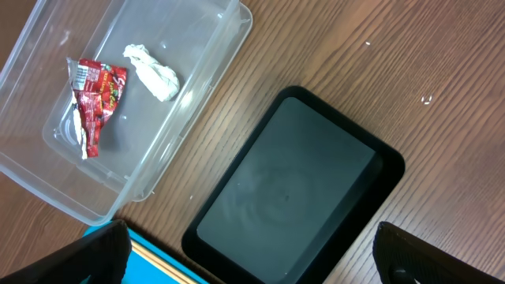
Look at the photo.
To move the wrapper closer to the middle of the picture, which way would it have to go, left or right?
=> right
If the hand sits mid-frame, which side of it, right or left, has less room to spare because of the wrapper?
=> left
